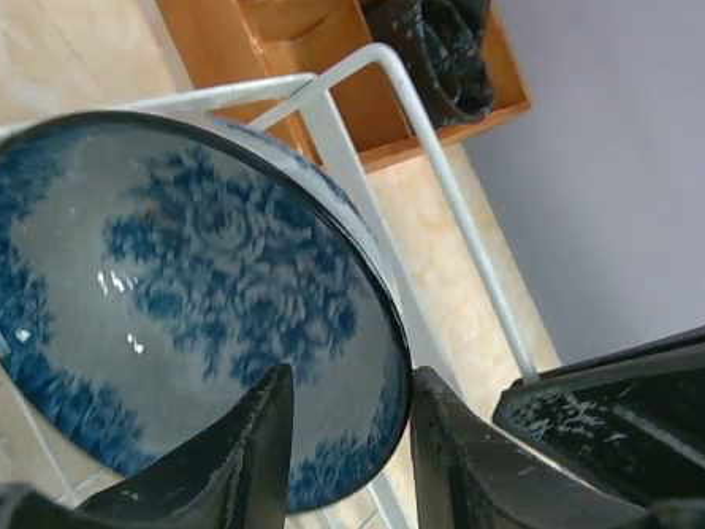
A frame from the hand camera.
Operator: Work out how far the surface at (564,217) is from the camera's viewpoint. Give it in inches. Answer in JSON.
Robot: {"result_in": 20.7}
Operator: Work out how far the surface at (507,355) is from the camera's viewpoint. Give it in inches. Answer in JSON.
Robot: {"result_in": 17.9}
Operator: Work out how far the surface at (452,149) is from the camera's viewpoint. Give it in inches. Answer in JSON.
Robot: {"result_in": 18.6}
Operator: Work out how far the surface at (320,487) is from the camera's viewpoint. Give it in inches. Answer in JSON.
Robot: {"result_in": 6.2}
Operator: Work out how far the surface at (468,72) is from the camera's viewpoint. Give it in inches. Answer in JSON.
Robot: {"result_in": 15.5}
Operator: Work out how far the surface at (208,377) is from the camera's viewpoint. Give it in inches. Answer in JSON.
Robot: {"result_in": 6.6}
Operator: is the camera less than 5 inches away from the surface at (241,338)
Answer in JSON.
Robot: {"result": false}
Operator: Quick check: how far is the surface at (208,377) from the surface at (564,217) in inches? Answer in JSON.
Robot: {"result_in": 16.7}
